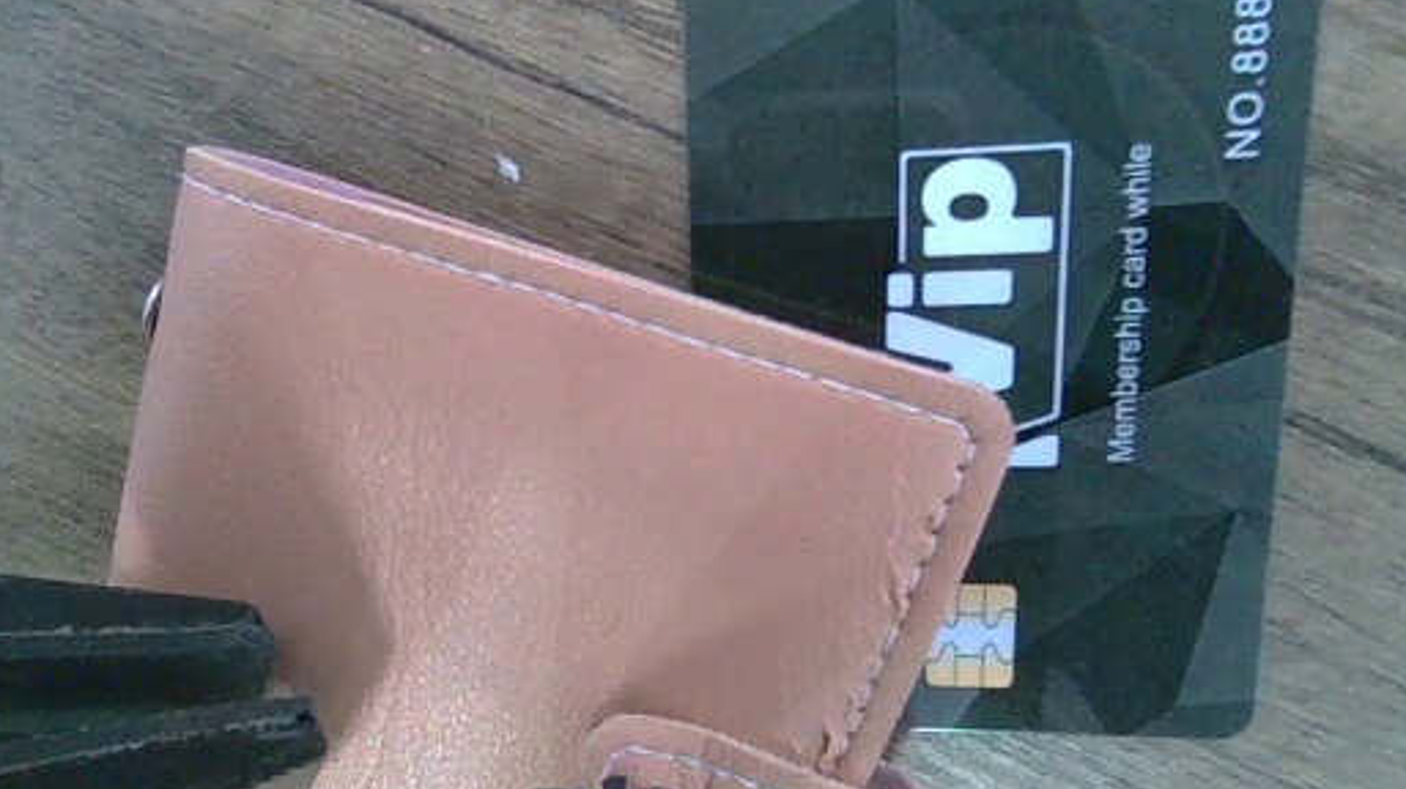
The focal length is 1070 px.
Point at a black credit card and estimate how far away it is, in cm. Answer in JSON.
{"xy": [999, 50], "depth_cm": 9.5}
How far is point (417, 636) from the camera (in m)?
0.102
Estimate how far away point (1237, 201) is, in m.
0.094
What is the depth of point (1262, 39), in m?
0.091
